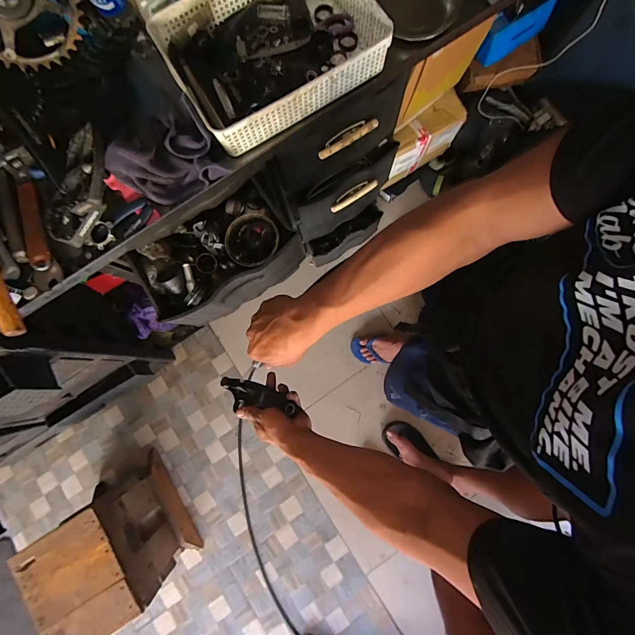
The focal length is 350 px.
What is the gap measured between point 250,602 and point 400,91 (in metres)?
1.683

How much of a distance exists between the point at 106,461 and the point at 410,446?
1148mm

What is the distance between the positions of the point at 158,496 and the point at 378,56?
4.859 ft

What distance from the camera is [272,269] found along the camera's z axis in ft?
2.312

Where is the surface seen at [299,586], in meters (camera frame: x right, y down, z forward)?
(-0.062, 0.956, 1.356)

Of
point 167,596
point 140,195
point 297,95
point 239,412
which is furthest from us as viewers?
point 167,596

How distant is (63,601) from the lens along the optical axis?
991 mm

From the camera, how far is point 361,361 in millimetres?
1387

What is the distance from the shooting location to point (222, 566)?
54.67 inches

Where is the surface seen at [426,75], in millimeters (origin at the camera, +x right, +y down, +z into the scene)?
(271, -601, 823)

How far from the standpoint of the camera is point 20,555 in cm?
101.5

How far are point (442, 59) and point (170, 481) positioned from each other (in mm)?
1608

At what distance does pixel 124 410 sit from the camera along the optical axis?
4.719 ft

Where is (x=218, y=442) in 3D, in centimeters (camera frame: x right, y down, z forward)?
(-37.7, 46.7, 140.1)

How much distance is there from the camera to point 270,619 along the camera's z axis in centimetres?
134.1

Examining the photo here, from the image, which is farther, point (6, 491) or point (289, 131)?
point (6, 491)

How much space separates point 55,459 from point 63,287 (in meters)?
1.173

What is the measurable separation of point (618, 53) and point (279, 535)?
1.811 metres

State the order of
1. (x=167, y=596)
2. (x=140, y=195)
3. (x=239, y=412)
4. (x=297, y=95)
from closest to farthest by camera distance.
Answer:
(x=297, y=95), (x=140, y=195), (x=239, y=412), (x=167, y=596)

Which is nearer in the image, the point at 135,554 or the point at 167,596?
the point at 135,554

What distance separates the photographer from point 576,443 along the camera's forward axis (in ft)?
0.756

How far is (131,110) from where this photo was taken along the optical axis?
0.611 meters

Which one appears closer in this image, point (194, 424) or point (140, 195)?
point (140, 195)
